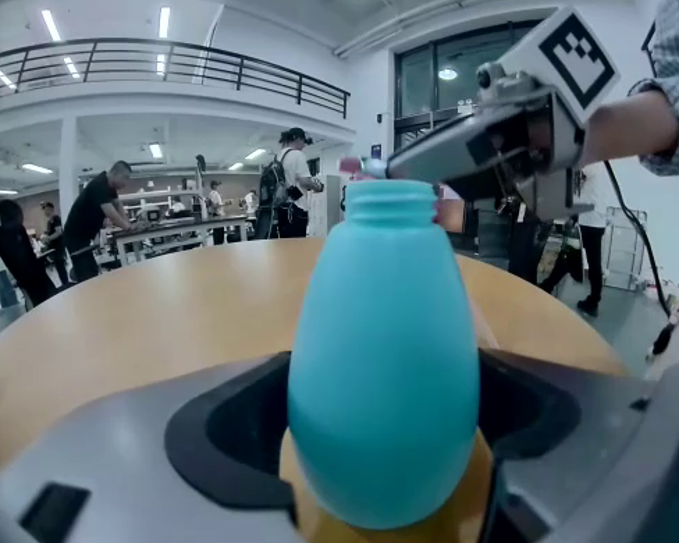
Pixel [344, 446] sits 2.8 inches from the camera.
A straight line from pixel [333, 432] to pixel [487, 158] would be 6.6 inches long.
Between pixel [380, 319] and pixel [344, 446], the distance is 2.1 inches.
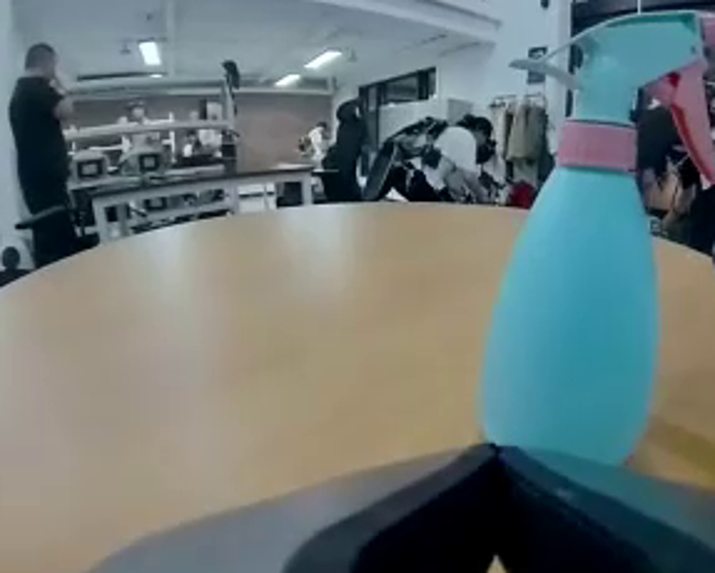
Pixel [556, 364] sits 4.2 inches from the camera.
A straight line from pixel [561, 240] to pixel [569, 362] would be 1.6 inches long.
Between pixel [614, 325] and pixel [556, 364], the distance is 0.9 inches.
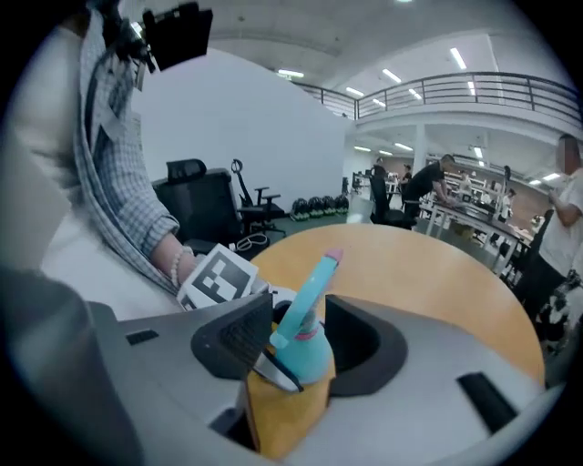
Pixel [310, 152] sits 95.0 inches from the camera.
A straight line from pixel [272, 194] to pixel [376, 322] would be 96.0 inches long.
Between pixel [248, 185] and pixel [419, 194], the distance is 101.6 inches.
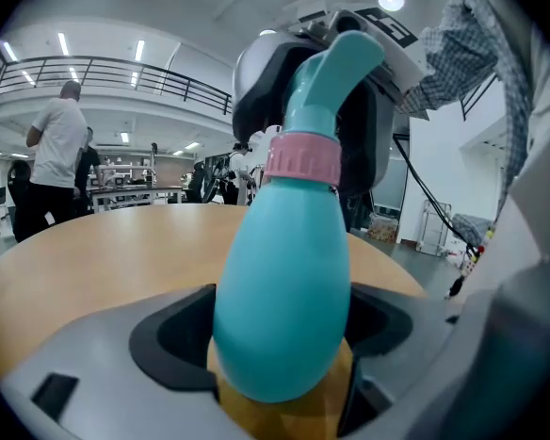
Pixel [157, 220] sits 14.5 inches from the camera.
A straight line from pixel [194, 212] to pixel [210, 234] would be 10.1 inches long.
Between pixel [386, 260] and pixel [219, 260], the distance is 13.2 inches.
